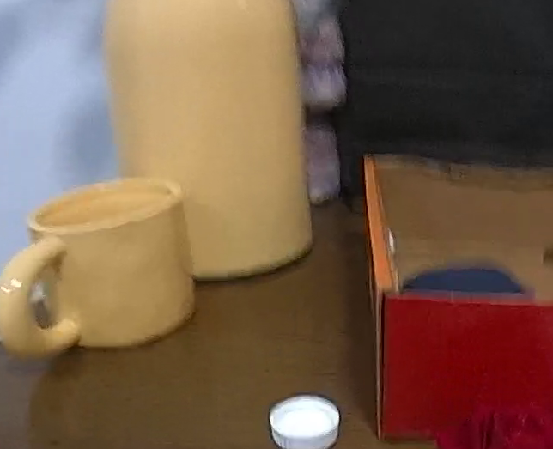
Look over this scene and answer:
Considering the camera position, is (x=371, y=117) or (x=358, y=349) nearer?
(x=358, y=349)

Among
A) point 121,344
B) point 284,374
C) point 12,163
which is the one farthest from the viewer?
point 12,163

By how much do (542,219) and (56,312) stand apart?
13.42 inches

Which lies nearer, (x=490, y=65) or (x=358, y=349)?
(x=358, y=349)

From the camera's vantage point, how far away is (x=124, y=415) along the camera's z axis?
295 mm

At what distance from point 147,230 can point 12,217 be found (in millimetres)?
505

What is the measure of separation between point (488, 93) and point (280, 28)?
0.211 m

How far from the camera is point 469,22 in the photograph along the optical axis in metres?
0.522

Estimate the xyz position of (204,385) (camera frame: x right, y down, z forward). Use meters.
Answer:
(-0.037, 0.081, 0.316)

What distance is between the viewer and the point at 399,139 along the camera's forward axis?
1.853ft

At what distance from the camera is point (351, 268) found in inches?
17.73

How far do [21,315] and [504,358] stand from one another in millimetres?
236

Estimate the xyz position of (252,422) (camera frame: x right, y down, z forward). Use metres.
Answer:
(-0.011, 0.091, 0.283)

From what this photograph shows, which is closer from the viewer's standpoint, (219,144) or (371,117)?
(219,144)

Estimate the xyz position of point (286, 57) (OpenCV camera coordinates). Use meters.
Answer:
(0.006, -0.118, 0.435)

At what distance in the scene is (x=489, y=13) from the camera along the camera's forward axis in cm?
51.6

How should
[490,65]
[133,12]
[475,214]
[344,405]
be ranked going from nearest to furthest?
[344,405] < [133,12] < [475,214] < [490,65]

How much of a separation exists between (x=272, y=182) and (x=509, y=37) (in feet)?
0.842

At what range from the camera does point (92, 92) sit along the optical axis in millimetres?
713

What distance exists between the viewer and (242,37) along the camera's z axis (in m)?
0.409

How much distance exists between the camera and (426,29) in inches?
20.98

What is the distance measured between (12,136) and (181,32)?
435 millimetres

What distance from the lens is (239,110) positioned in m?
0.420
